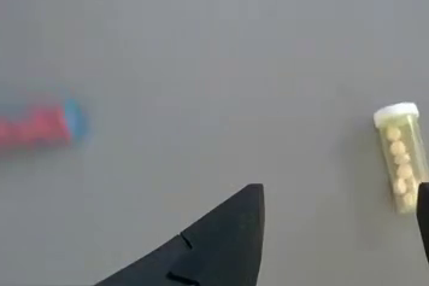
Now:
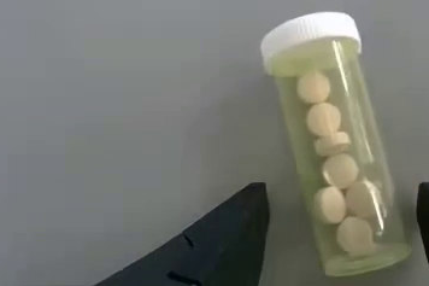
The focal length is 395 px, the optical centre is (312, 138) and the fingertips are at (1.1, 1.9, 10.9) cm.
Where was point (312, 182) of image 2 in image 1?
[393, 176]
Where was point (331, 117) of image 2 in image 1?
[401, 147]
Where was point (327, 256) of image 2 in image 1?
[399, 207]
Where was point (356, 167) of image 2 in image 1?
[411, 169]
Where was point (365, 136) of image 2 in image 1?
[422, 160]
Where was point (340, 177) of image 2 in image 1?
[404, 174]
